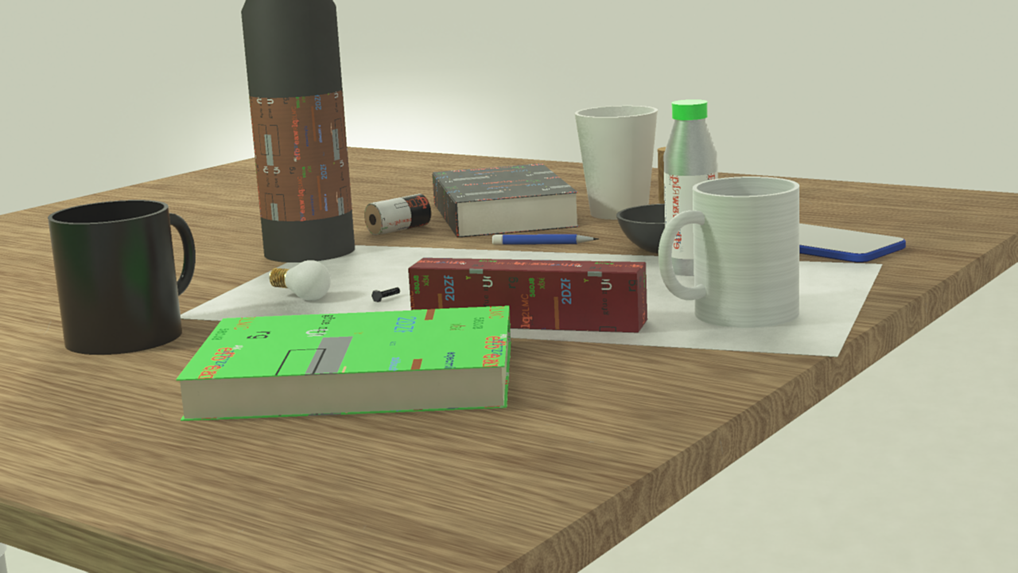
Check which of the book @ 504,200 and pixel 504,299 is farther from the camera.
The book @ 504,200, it's more distant.

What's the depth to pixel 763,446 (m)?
3.38m, roughly.

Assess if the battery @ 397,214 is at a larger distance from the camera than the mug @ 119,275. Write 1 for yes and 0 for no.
1

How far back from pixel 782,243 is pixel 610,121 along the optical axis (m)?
Approximately 0.37m.

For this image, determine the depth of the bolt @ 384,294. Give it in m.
Roughly 1.22m.

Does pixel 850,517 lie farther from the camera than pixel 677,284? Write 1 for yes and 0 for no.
1

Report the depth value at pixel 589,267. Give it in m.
Roughly 1.10m.

